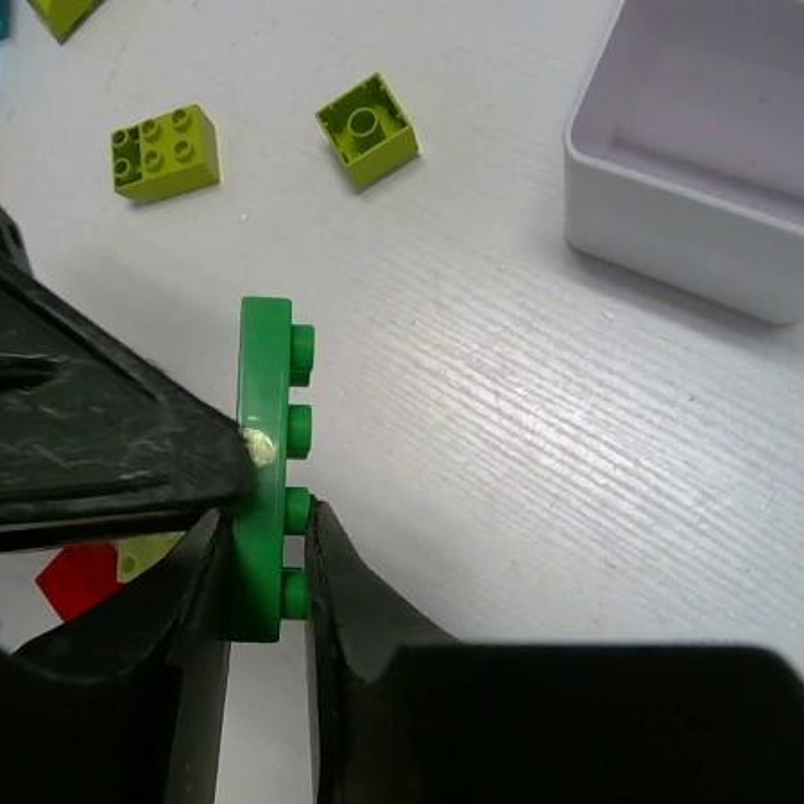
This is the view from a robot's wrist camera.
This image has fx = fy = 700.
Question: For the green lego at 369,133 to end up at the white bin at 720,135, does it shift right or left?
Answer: right

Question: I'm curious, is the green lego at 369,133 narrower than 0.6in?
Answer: No

